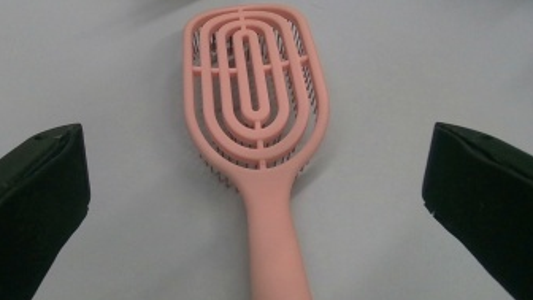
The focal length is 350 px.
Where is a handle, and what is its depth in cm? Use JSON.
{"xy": [281, 288], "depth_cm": 13.6}
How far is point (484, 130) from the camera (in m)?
0.212
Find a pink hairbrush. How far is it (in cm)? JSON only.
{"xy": [257, 110], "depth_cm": 17.6}
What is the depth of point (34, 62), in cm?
22.4
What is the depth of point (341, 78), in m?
0.229
